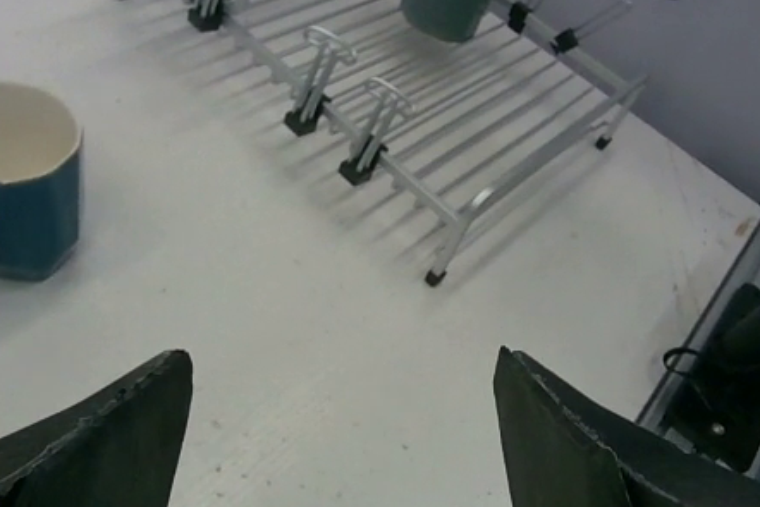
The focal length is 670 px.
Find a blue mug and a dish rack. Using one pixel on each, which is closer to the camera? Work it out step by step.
Blue mug: at (2, 141), depth ≈ 37.8 cm
Dish rack: at (552, 86), depth ≈ 74.6 cm
Compare the depths: 37.8 < 74.6
Closer to the camera: blue mug
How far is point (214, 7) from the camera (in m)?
0.54
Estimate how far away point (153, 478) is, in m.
0.12
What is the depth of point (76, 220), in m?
0.42
